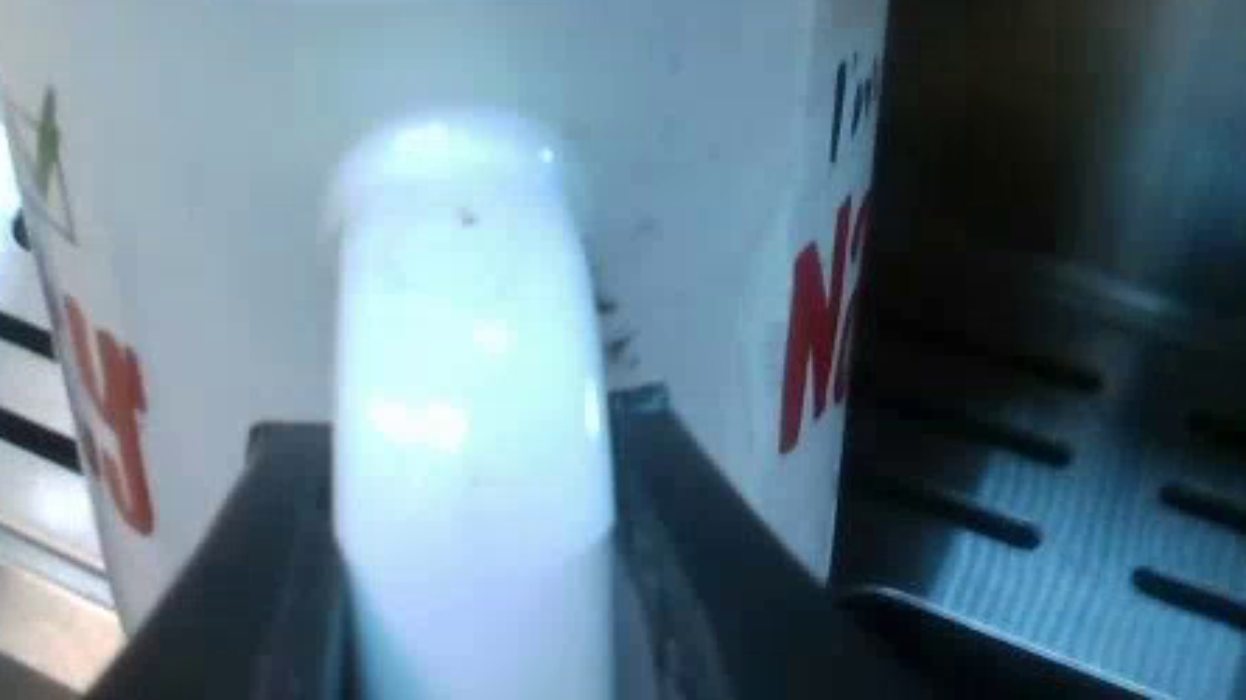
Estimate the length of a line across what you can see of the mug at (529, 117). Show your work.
Real size ≈ 7.7 cm
Opposite edges: (14, 155), (877, 92)
Size in the image = √((877 - 14)² + (155 - 92)²) = 865 px
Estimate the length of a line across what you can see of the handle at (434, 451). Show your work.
Real size ≈ 1.6 cm
Opposite edges: (333, 452), (605, 450)
Size in the image = √((605 - 333)² + (452 - 450)²) = 272 px
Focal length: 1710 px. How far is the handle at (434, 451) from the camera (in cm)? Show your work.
Depth = focal length · real size / size in the image = 1710 · 1.6 / 272 = 10.1 cm
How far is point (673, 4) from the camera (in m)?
0.127
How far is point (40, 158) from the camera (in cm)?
14.5
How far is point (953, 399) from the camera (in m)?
0.253
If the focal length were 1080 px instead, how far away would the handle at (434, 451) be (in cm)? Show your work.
Depth = focal length · real size / size in the image = 1080 · 1.6 / 272 = 6.4 cm
